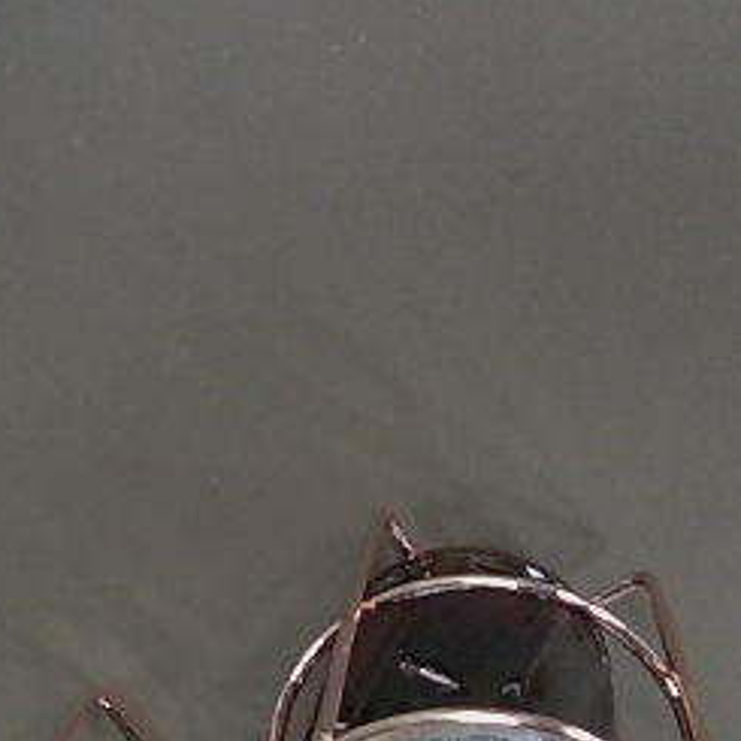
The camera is 12.6in above the table.
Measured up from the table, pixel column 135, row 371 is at 0.0in.
